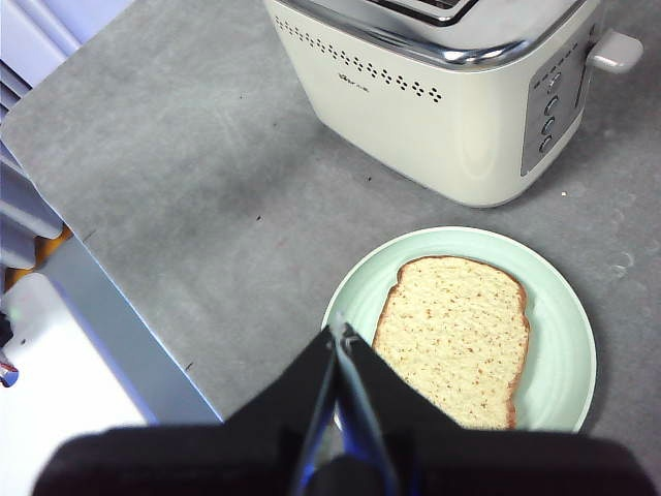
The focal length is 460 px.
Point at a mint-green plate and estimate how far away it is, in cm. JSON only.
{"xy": [556, 388], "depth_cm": 33.5}
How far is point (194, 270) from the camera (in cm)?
47.6
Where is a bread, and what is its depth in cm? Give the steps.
Position in the image: (452, 328)
Edge pixels: (377, 328), (526, 352)
Apparent span = sqrt((526 - 377)**2 + (352 - 328)**2) = 151 px
Physical span ~ 11.1 cm
Depth = focal length * physical span / apparent span = 460 * 11.1 / 151 = 33.8 cm
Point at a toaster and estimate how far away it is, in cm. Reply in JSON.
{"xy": [460, 93], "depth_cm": 28.9}
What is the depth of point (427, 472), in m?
0.053
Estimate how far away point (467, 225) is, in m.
0.416
